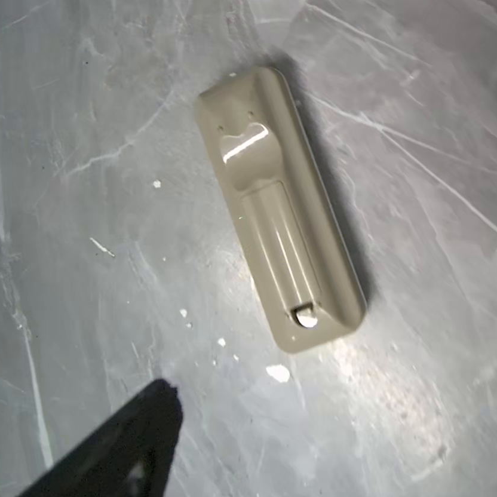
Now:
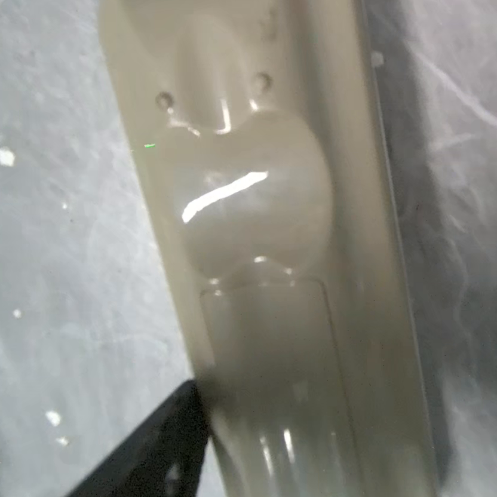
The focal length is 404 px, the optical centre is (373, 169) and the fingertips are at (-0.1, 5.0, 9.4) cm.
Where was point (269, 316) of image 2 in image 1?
[264, 201]
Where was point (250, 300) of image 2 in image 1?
[257, 197]
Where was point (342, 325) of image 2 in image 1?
[292, 197]
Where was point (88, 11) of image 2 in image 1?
[186, 114]
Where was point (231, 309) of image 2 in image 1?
[250, 203]
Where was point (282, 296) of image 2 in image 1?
[267, 192]
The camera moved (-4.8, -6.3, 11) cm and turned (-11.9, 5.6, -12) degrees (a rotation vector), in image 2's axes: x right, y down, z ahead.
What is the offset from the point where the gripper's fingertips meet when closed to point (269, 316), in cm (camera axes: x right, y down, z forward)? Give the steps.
Same point in image 1: (264, 201)
Lens distortion: small
Without the rotation = (264, 201) rotated by (11.9, -5.6, 12) degrees = (223, 88)
Shift in y = 88 - 316 = -228 px
Pixels from centre = 88 - 169 = -81 px
Depth = (focal length · move down - pixels from centre · move ahead) / shift = (404 · (-6.3) - (-81) · 11) / (-228) = (-2545.2 - (-891)) / (-228) = -1654.2 / (-228) = 7.3 cm
Right of the camera ≈ -1.9 cm
Down from the camera ≈ 2.5 cm
Offset = (right, down, depth) - fingertips = (-1.9, 2.5, 7.3) - (-0.1, 5.0, 9.4) = (-1.8, -2.5, -2.1) cm
Would closing now pinch that exact spot? no
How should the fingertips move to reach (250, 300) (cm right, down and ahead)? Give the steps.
Same point in image 1: (257, 197)
Lens distortion: small
Without the rotation = (257, 197) rotated by (11.9, -5.6, 12) degrees = (217, 82)
Shift in y = 82 - 300 = -218 px
Pixels from centre = 82 - 169 = -87 px
Depth = (focal length · move down - pixels from centre · move ahead) / shift = (404 · (-6.3) - (-87) · 11) / (-218) = (-2545.2 - (-957)) / (-218) = -1588.2 / (-218) = 7.3 cm
Right of the camera ≈ -2.2 cm
Down from the camera ≈ 2.2 cm
Offset = (right, down, depth) - fingertips = (-2.2, 2.2, 7.3) - (-0.1, 5.0, 9.4) = (-2.1, -2.8, -2.1) cm
Would closing now pinch that exact spot? no
